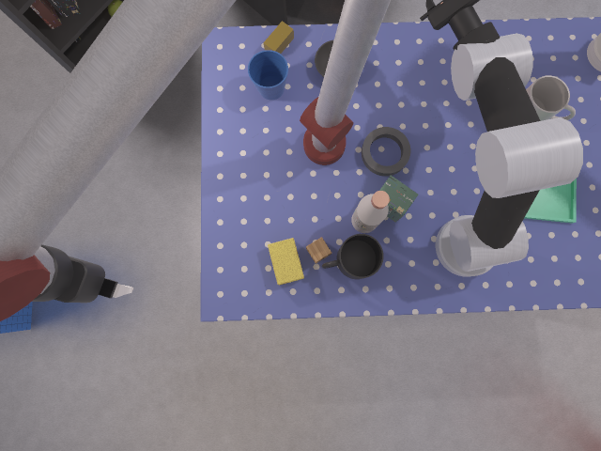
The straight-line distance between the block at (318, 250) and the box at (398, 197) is 8.0 inches.
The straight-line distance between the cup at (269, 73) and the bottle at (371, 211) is 17.7 inches.
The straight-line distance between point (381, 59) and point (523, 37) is 13.5 inches.
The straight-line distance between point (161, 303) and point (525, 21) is 63.5 inches.
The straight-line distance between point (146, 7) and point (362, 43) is 15.1 inches.
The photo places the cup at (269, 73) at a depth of 40.9 inches.
